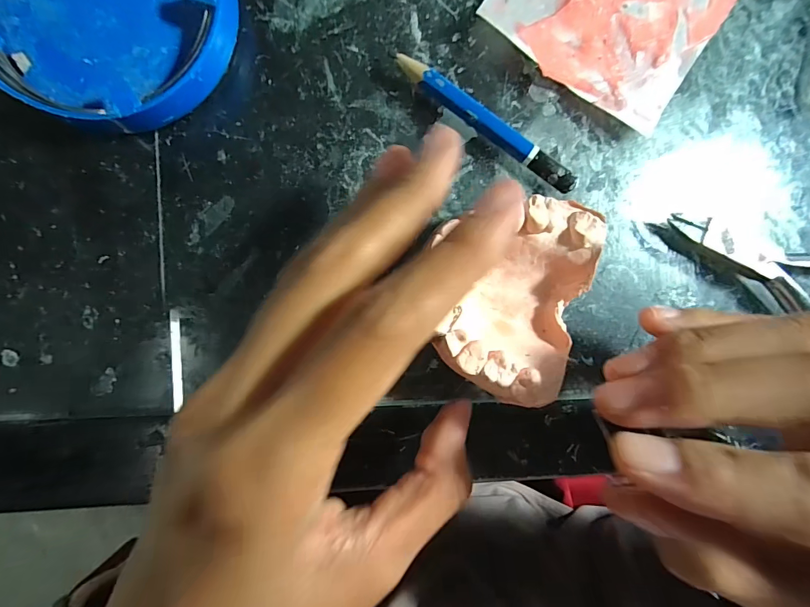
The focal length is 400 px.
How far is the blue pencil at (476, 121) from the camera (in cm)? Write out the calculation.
Edges: (394, 55), (573, 188)
Physical size parallel to the image plane ≈ 7.7 cm
Size in the image = √((573 − 394)² + (188 − 55)²) = 223 px
Distance from the camera = focal length × physical size ÷ size in the image = 400 × 7.7 ÷ 223 = 13.8 cm
